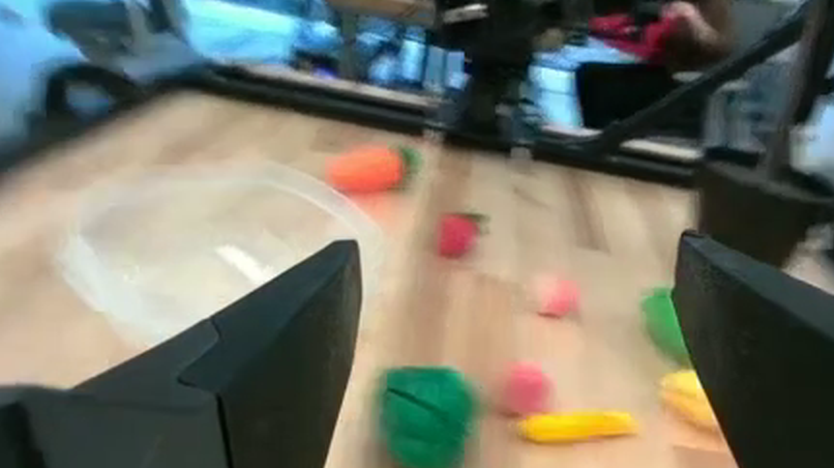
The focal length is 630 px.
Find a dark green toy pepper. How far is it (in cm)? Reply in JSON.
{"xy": [424, 391], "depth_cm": 29.0}
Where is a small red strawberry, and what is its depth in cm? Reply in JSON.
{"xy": [459, 225], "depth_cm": 50.0}
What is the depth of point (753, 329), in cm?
8.1
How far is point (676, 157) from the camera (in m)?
0.83
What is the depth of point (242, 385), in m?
0.06
